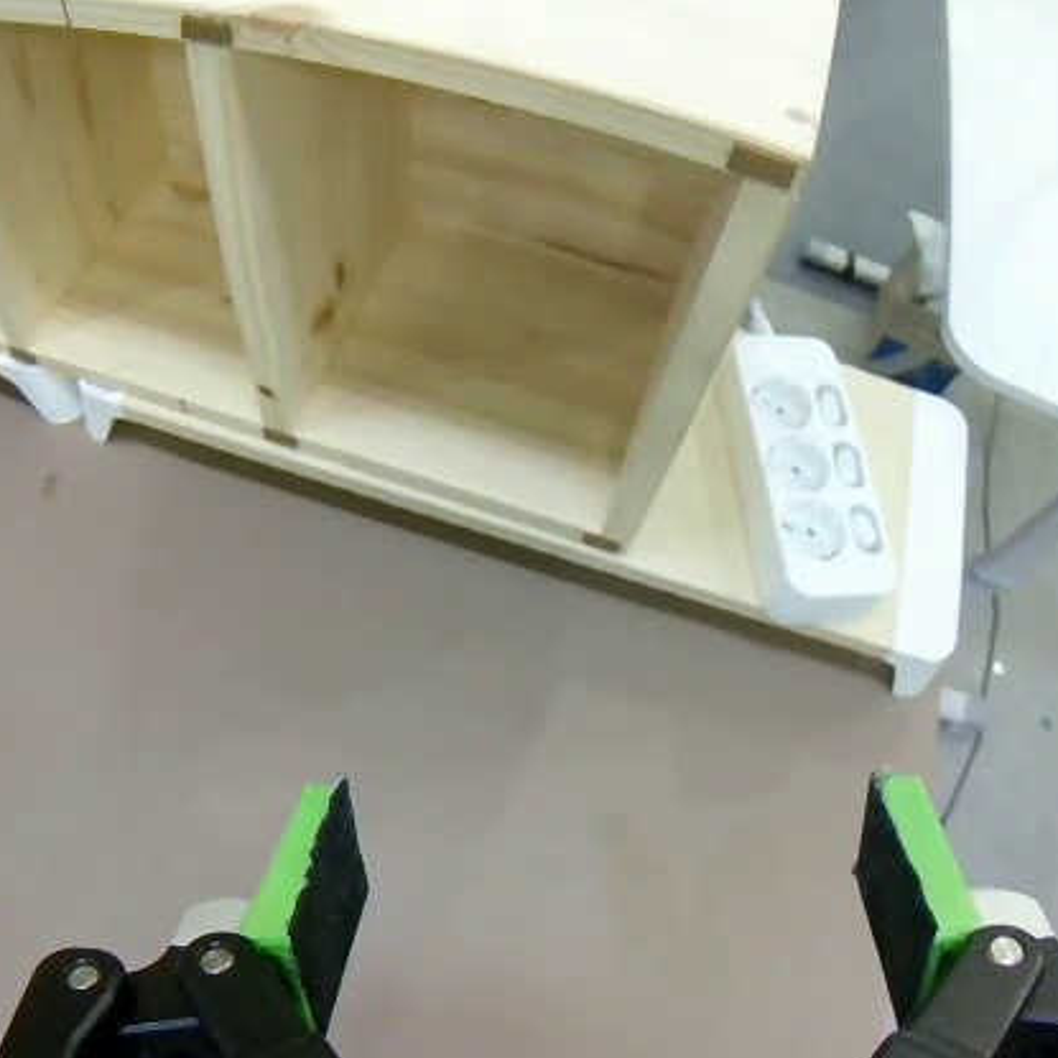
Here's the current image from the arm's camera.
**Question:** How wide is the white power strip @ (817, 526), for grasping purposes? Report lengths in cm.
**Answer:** 7.9

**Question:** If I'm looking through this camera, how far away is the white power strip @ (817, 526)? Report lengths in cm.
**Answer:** 50.2

